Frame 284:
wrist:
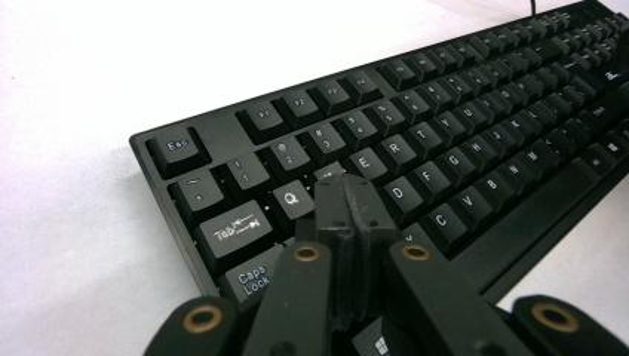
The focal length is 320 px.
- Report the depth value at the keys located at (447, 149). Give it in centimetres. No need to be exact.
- 16 centimetres.
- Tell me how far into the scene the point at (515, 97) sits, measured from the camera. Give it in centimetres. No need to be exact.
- 19 centimetres.
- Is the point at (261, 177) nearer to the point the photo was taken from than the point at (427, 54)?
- Yes.
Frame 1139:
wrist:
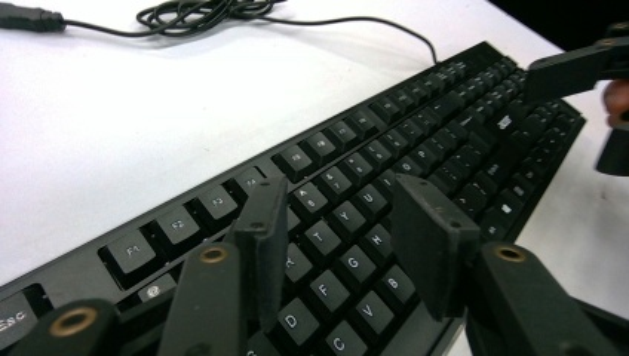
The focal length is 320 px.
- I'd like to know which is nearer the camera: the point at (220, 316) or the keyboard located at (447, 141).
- The point at (220, 316).
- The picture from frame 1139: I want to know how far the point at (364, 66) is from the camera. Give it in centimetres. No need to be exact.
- 28 centimetres.
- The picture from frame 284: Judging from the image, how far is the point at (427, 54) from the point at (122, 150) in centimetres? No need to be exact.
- 17 centimetres.
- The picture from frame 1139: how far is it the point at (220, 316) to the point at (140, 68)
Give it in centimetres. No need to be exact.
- 20 centimetres.
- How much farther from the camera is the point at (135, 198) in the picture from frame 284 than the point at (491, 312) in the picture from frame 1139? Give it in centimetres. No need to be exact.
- 7 centimetres.
